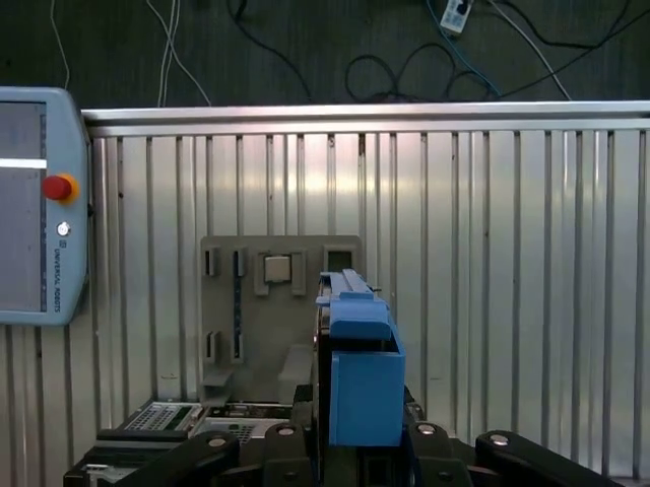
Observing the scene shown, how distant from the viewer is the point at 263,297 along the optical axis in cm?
52.2

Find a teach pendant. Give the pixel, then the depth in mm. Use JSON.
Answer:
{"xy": [29, 204], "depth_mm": 498}

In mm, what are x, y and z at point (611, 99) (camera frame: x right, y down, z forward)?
(971, -498, 1337)

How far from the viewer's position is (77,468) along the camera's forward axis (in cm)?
37.4

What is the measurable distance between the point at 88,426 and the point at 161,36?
4.234ft

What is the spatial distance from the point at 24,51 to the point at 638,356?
74.10 inches

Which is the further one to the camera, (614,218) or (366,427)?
(614,218)

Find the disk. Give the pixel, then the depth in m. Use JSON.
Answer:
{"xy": [358, 379], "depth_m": 0.112}

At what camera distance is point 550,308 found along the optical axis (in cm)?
52.4

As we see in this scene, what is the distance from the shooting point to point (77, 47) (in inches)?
54.33

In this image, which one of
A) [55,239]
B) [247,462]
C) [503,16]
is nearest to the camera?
[247,462]

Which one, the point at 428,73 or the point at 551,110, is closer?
the point at 551,110

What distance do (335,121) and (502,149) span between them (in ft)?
0.72

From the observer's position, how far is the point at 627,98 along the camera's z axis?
1335 mm

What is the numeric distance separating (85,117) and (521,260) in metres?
0.60

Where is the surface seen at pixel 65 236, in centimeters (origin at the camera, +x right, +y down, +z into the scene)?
(-31.8, -1.4, 49.5)

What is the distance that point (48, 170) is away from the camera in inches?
19.36

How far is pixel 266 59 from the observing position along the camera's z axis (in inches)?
53.14

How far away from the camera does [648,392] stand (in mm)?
522
